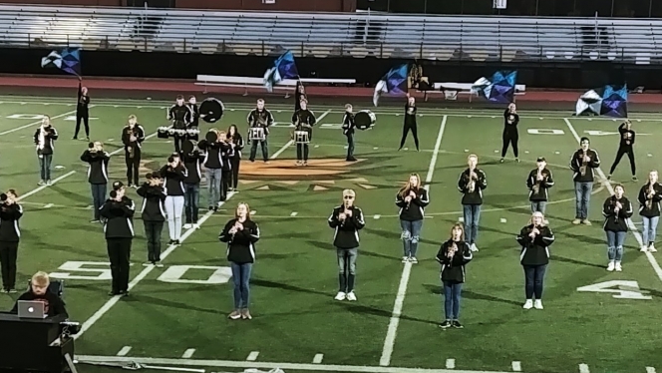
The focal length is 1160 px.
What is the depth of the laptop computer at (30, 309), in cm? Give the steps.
Edges: (17, 308), (47, 308)
Physical size ≈ 27.9 cm
Apparent size = 47 - 17 = 30 px
Distance from the camera = focal length * physical size / apparent size = 1160 * 27.9 / 30 = 1078.8 cm
